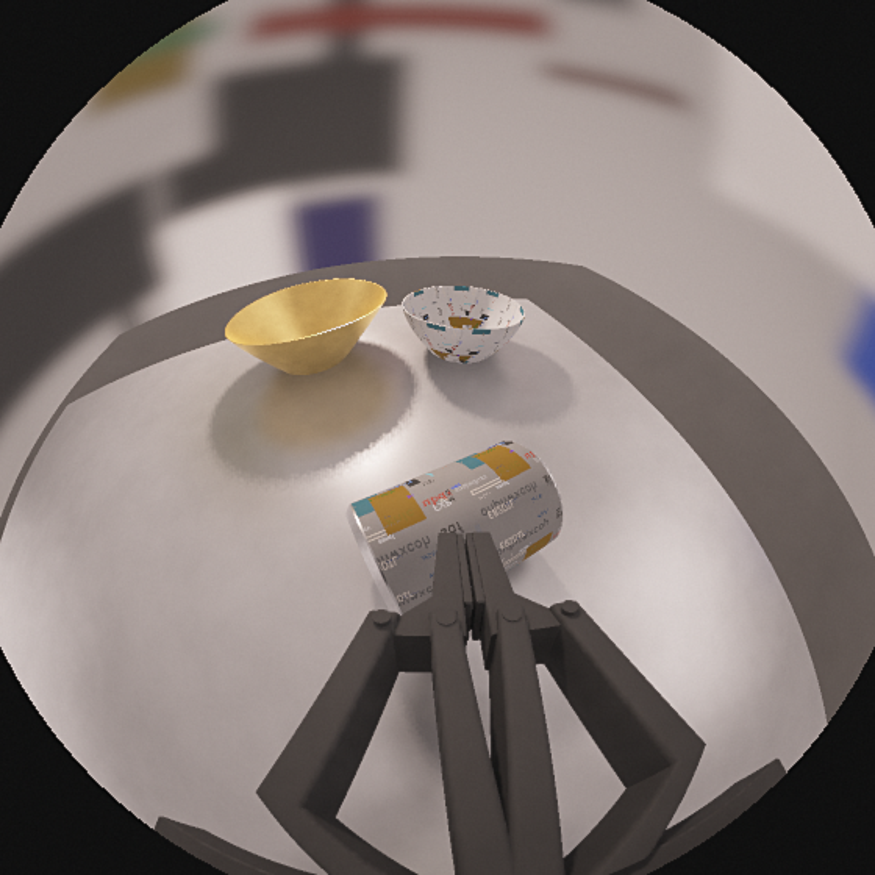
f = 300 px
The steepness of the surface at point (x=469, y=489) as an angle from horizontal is 1 deg.
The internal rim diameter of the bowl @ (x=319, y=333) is 0.205m.
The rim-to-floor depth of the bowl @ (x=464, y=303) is 0.061m.
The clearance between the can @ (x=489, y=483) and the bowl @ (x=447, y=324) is 0.149m.
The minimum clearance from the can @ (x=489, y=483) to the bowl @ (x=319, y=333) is 0.175m.
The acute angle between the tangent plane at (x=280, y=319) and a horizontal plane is 53 deg.
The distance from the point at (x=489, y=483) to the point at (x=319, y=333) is 0.214m.
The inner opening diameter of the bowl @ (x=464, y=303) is 0.151m.
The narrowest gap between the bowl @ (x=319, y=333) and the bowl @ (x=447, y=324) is 0.022m.
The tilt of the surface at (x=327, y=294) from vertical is 35 deg.
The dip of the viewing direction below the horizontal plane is 46 deg.
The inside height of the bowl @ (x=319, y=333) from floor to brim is 0.072m.
